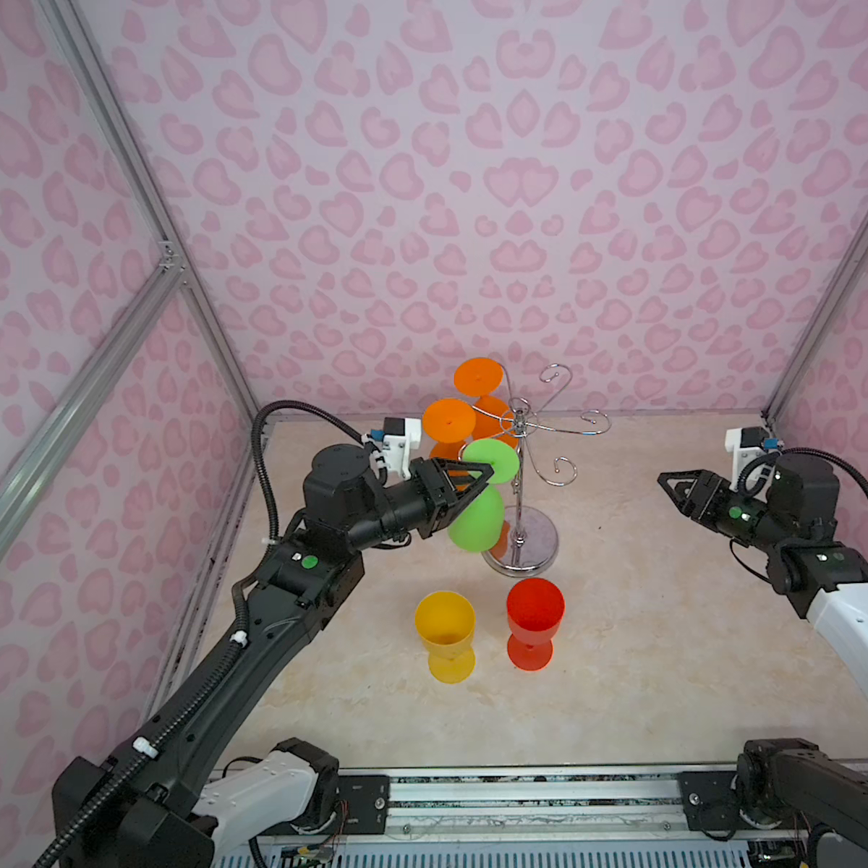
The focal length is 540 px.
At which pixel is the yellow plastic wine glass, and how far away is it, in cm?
(445, 623), 79.6 cm
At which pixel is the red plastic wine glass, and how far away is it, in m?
(534, 608), 0.764 m
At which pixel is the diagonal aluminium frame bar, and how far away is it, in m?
(62, 431), 0.672 m
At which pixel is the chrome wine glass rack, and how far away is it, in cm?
(523, 549), 101.4 cm
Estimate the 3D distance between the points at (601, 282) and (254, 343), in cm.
70.5
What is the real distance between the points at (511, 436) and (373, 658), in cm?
43.4
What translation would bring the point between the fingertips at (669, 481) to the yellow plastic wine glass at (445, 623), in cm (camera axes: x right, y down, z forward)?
-32.7, 21.0, 0.4
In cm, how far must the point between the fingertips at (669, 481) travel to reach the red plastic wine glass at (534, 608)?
26.9
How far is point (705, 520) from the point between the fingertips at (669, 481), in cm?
10.9
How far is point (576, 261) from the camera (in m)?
0.986
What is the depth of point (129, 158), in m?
0.809
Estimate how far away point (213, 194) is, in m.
0.891
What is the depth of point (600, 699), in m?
0.841
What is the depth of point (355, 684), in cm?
85.9
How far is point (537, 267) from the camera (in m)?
0.993
